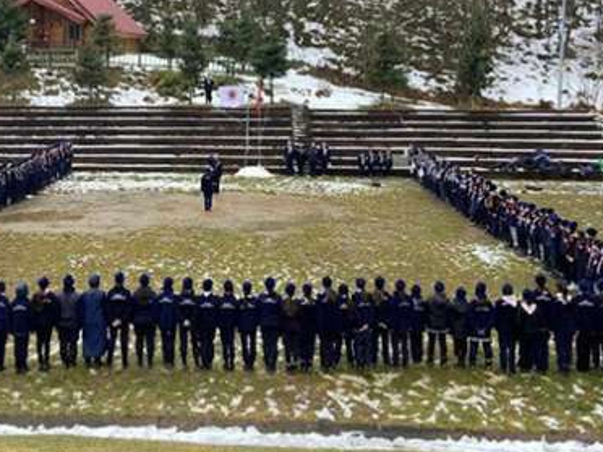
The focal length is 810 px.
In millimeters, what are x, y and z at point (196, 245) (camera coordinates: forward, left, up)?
(18179, 2378, -442)

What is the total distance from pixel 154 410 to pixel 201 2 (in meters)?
61.4

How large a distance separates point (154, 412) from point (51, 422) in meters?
1.24

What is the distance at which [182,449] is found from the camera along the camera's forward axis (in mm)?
8409

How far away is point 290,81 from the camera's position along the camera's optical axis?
48620mm

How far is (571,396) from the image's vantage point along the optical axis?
1065 centimetres

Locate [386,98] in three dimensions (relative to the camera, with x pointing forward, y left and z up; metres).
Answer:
(46.02, -4.71, 7.19)

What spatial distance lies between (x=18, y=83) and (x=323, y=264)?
30491mm

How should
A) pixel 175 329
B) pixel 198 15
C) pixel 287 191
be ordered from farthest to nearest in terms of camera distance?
pixel 198 15 → pixel 287 191 → pixel 175 329

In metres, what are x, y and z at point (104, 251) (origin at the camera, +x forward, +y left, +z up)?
(17.40, 4.33, -0.57)

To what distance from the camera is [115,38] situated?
47.7 metres

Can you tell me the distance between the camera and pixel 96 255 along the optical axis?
671 inches

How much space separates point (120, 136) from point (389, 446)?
94.7 feet

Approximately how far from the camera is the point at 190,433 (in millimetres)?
9177

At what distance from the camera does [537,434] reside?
9.52m

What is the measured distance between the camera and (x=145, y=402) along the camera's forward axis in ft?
32.6

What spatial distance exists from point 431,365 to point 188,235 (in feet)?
30.0

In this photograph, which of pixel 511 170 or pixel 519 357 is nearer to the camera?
pixel 519 357

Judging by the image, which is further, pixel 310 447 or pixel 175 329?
pixel 175 329

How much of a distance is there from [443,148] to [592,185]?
6902 mm

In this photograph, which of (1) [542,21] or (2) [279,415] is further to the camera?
(1) [542,21]

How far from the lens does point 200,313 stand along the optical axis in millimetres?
10920

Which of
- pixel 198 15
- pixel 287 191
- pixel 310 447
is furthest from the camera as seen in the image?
pixel 198 15
